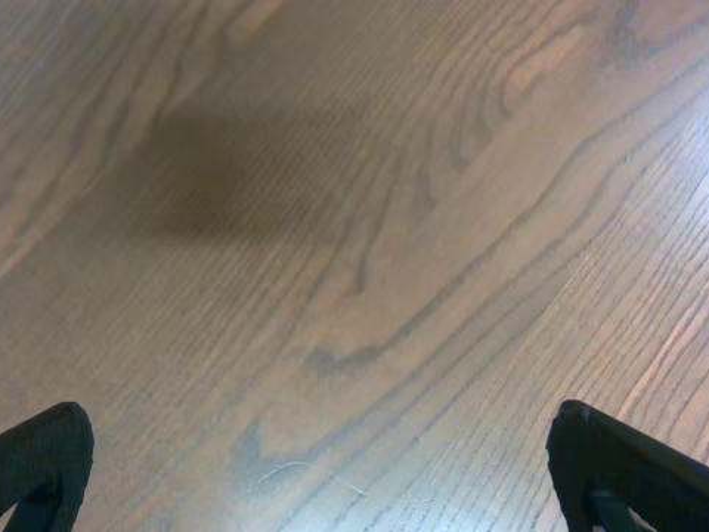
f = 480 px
Q1. Give me the range from the camera to the point at <411, 452>. (in millimetres)
A1. 293 millimeters

Q2. Distance, the point at <284, 62> to the point at <687, 282> in millimetres?
A2. 311 millimeters

Q3. Based on this photo, what's the distance between the point at <411, 452> and the point at <646, 415> in millimetres?
A3. 149 millimeters

Q4. Tell me how far into the scene the point at <674, 231> sits, measured from the camera. (in millimetres)
A4. 341 millimeters

